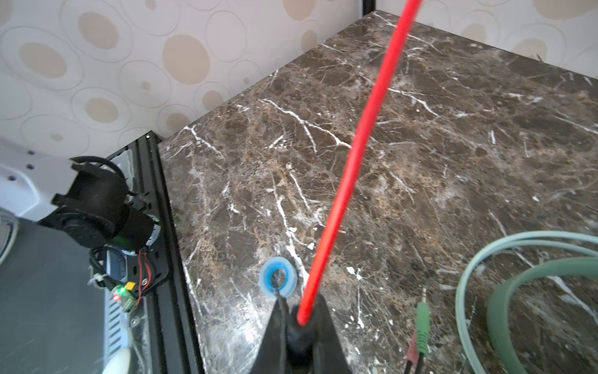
<question>Which one is more distant from the lens: point (463, 163) or the green plug located at (422, 319)?</question>
<answer>point (463, 163)</answer>
<question>How far off is point (326, 294) from whoever took this picture? Give it in cm.</question>
<answer>27.7 centimeters</answer>
<question>Based on this photo, what's the distance between the green plug located at (422, 319) and point (156, 83)? Give it in cm.</question>
<answer>67.1 centimeters</answer>
<question>Order point (156, 83) and point (257, 255) by distance to the camera: which is closest?</question>
<answer>point (257, 255)</answer>
